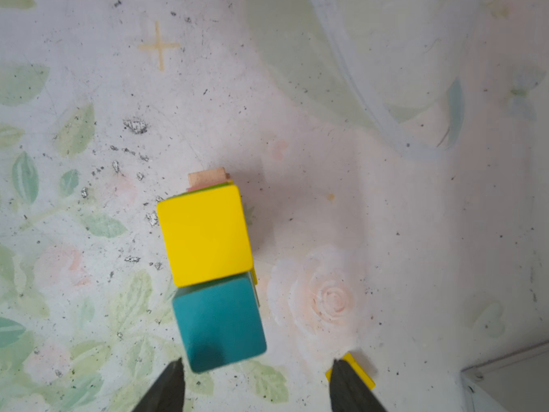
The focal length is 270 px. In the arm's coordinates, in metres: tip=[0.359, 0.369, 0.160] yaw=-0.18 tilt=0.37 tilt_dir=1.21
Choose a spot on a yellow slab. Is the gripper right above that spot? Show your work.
Yellow slab: pixel (201, 218)
Going straight down, the gripper lands at: (253, 359)
Error right in the picture ≈ -0.018 m
Error up in the picture ≈ 0.051 m
Picture right, in the arm's axes = (cos(yaw), sin(yaw)) = (cos(-0.18), sin(-0.18)) = (0.984, -0.179)
Picture up, in the arm's axes = (-sin(yaw), cos(yaw)) = (0.179, 0.984)
Move = error right × picture right + error up × picture up = -0.018 × (0.984, -0.179) + 0.051 × (0.179, 0.984) = (-0.009, 0.053) m
Target = tip + move = (0.359, 0.369) + (-0.009, 0.053) = (0.350, 0.422) m
Length of the move = √((-0.009)² + 0.053²) = 0.054 m
Lined up (within 0.02 m)? 0.054 ≥ 0.02, so no
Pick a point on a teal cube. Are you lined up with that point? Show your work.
Teal cube: pixel (215, 308)
Going straight down, the gripper lands at: (253, 359)
Error right in the picture ≈ -0.014 m
Error up in the picture ≈ 0.019 m
Picture right, in the arm's axes = (cos(yaw), sin(yaw)) = (cos(-0.18), sin(-0.18)) = (0.984, -0.179)
Picture up, in the arm's axes = (-sin(yaw), cos(yaw)) = (0.179, 0.984)
Move = error right × picture right + error up × picture up = -0.014 × (0.984, -0.179) + 0.019 × (0.179, 0.984) = (-0.010, 0.021) m
Target = tip + move = (0.359, 0.369) + (-0.010, 0.021) = (0.349, 0.390) m
Length of the move = √((-0.010)² + 0.021²) = 0.023 m
Lined up (within 0.02 m)? 0.023 ≥ 0.02, so no
